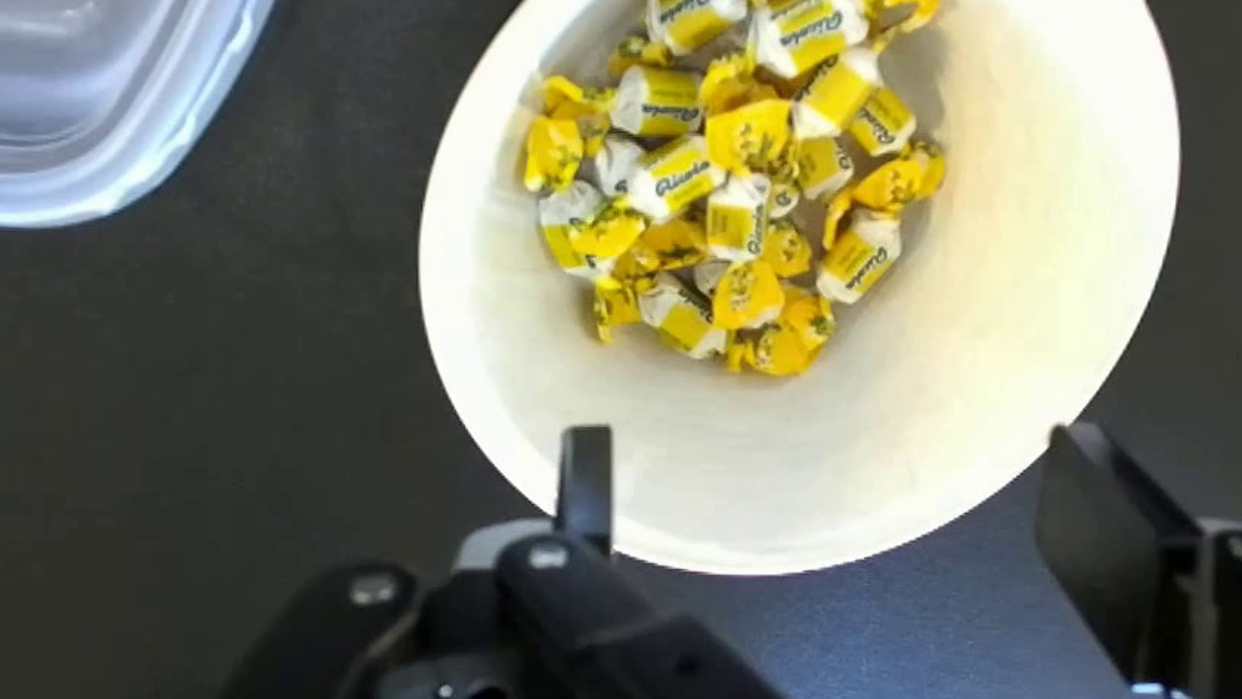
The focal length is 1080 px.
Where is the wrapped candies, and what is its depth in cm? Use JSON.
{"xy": [753, 135], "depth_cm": 25.3}
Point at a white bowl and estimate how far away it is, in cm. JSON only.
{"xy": [1033, 192], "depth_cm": 26.1}
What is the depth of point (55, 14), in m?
0.25
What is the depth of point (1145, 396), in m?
0.36
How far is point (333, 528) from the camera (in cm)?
33.1
